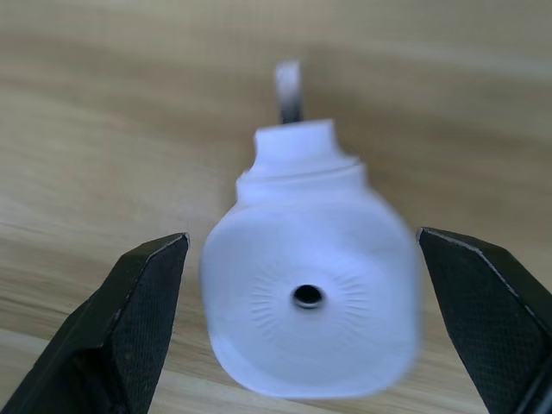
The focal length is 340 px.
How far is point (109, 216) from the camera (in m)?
0.128
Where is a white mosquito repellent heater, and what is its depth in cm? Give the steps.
Position in the image: (310, 301)
Edge pixels: (310, 122), (310, 398)
Apparent size = 398 - 122 = 276 px
Physical size: about 7.1 cm
Depth = focal length * physical size / apparent size = 340 * 7.1 / 276 = 8.7 cm
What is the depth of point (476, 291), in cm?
7.6
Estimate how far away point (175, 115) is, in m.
0.115
